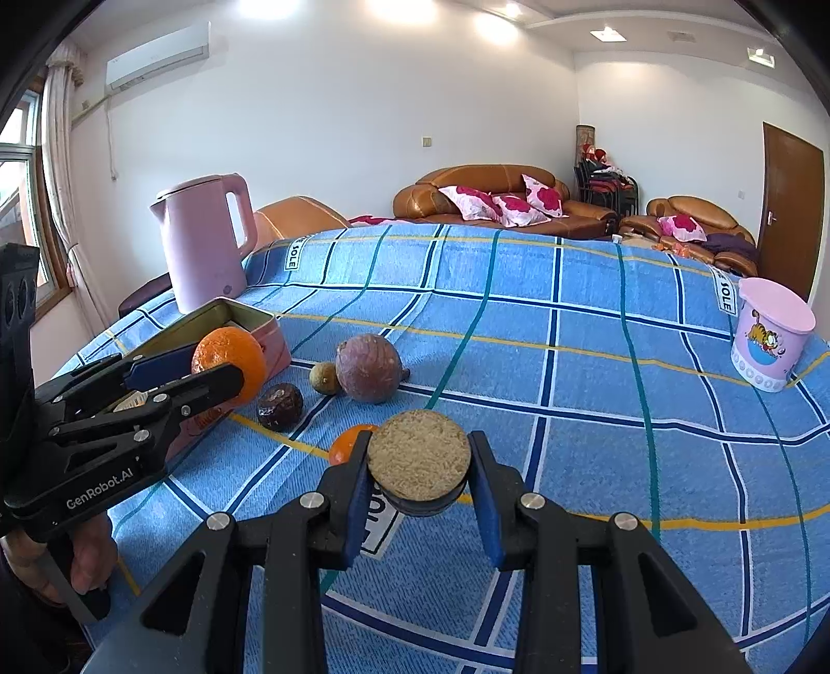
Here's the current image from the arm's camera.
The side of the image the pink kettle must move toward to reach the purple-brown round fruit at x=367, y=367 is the right.
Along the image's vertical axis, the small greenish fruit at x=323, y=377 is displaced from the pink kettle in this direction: down.
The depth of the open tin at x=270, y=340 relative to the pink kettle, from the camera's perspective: closer.
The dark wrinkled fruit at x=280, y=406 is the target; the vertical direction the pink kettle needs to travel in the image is down.
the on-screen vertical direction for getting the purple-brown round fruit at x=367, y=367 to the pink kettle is up
